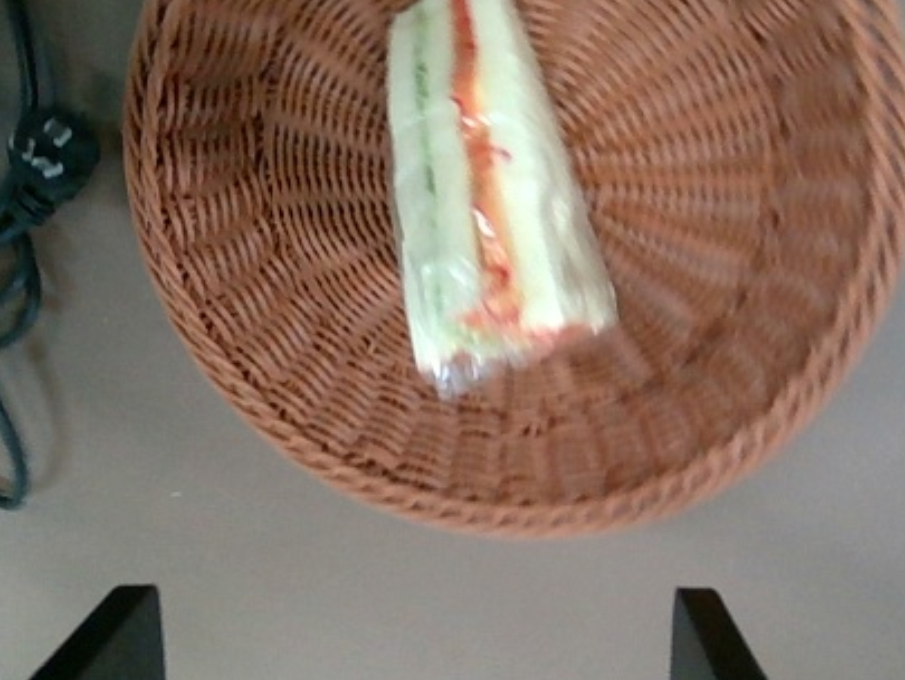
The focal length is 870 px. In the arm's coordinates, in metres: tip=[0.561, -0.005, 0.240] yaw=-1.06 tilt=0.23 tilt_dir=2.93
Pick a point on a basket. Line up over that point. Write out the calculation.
Basket: at (774, 354)
Spot straight below the gripper: (500, 373)
Gap right in the image ≈ 0.096 m
Gap up in the image ≈ -0.023 m, after correcting for the viewing angle (in raw pixels, the point is above the landing spot)
Image right, in the arm's axes = (cos(yaw), sin(yaw)) = (cos(-1.06), sin(-1.06)) = (0.489, -0.872)
Image up, in the arm's axes = (-sin(yaw), cos(yaw)) = (0.872, 0.489)
Move = gap right * image right + gap up * image up = 0.096 * (0.489, -0.872) + (-0.023) * (0.872, 0.489) = (0.027, -0.095) m
Target = tip + move = (0.561, -0.005) + (0.027, -0.095) = (0.588, -0.100) m
Length of the move = sqrt(0.027^2 + (-0.095)^2) = 0.099 m
Already lined up (within 0.02 m)? 0.099 >= 0.02, so no
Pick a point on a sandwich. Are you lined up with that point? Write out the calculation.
Sandwich: at (488, 184)
Spot straight below the gripper: (500, 373)
Gap right in the image ≈ -0.008 m
Gap up in the image ≈ 0.054 m
Image right, in the arm's axes = (cos(yaw), sin(yaw)) = (cos(-1.06), sin(-1.06)) = (0.489, -0.872)
Image up, in the arm's axes = (-sin(yaw), cos(yaw)) = (0.872, 0.489)
Move = gap right * image right + gap up * image up = -0.008 * (0.489, -0.872) + 0.054 * (0.872, 0.489) = (0.043, 0.033) m
Target = tip + move = (0.561, -0.005) + (0.043, 0.033) = (0.604, 0.028) m
Length of the move = sqrt(0.043^2 + 0.033^2) = 0.054 m
Lined up (within 0.02 m)? 0.054 >= 0.02, so no
